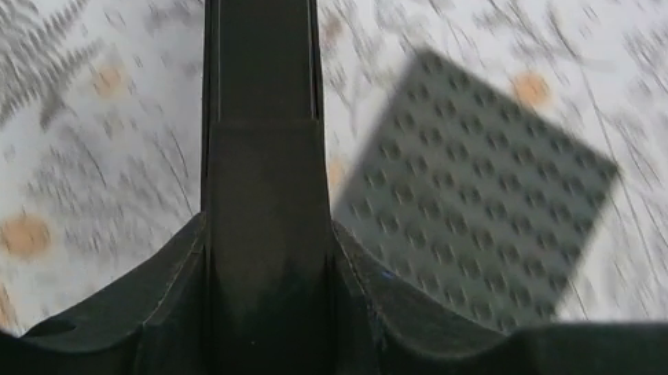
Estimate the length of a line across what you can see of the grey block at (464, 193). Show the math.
Real size ≈ 12.6 cm
Edges: (372, 138), (577, 261)
Apparent size = √((577 − 372)² + (261 − 138)²) = 239 px
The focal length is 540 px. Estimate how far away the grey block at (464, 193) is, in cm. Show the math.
Depth = focal length × real size ÷ apparent size = 540 × 12.6 ÷ 239 = 28.5 cm
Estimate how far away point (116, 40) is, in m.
0.255
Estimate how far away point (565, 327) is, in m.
0.035
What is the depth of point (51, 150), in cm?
24.9
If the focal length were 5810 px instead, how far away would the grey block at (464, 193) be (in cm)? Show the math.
Depth = focal length × real size ÷ apparent size = 5810 × 12.6 ÷ 239 = 306.3 cm
